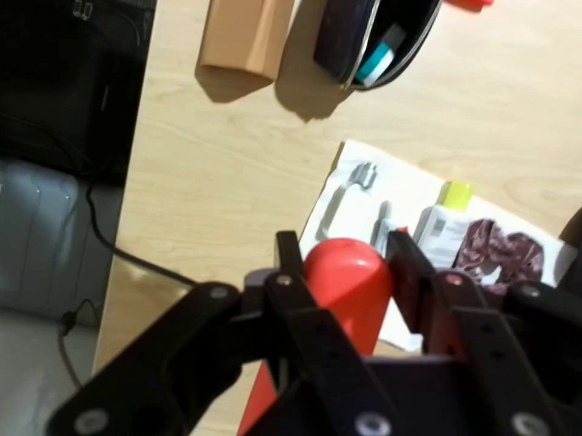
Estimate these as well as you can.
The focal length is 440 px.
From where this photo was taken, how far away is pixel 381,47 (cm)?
32.3
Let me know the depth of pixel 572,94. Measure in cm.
45.0
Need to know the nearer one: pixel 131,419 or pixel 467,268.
pixel 131,419
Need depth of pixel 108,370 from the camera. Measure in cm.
8.9
